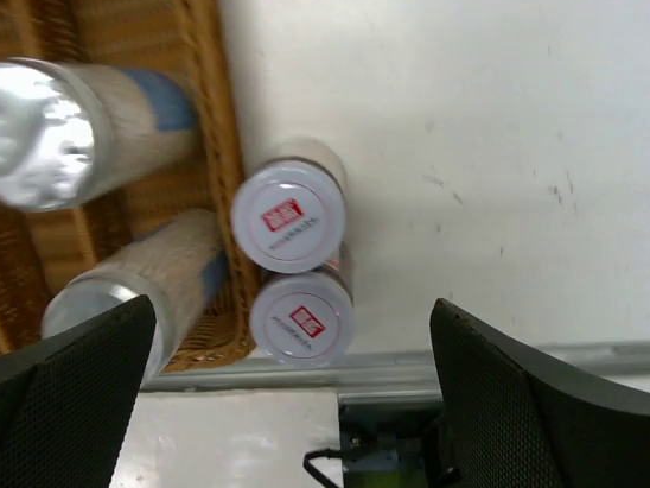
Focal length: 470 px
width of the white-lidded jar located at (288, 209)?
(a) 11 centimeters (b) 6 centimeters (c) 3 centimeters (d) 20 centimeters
b
